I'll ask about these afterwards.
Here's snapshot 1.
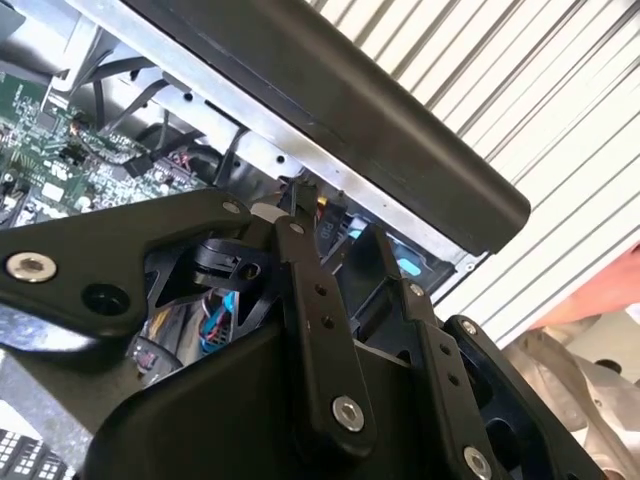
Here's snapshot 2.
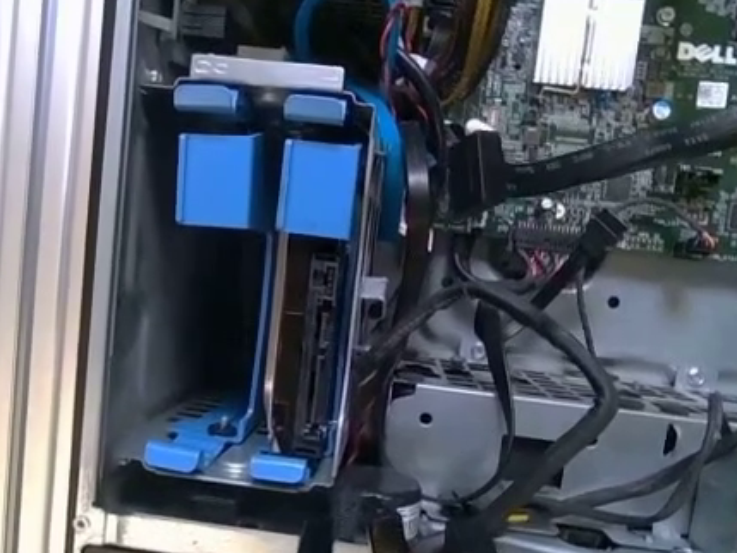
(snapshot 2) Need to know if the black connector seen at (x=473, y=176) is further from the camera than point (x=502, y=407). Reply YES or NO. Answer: NO
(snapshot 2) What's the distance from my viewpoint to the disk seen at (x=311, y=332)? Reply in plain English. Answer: Approximately 200 mm.
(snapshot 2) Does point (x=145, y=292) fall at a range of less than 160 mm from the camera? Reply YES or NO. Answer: NO
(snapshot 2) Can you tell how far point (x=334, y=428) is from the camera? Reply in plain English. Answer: 203 mm from the camera.
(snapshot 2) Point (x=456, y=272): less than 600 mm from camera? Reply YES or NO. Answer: YES
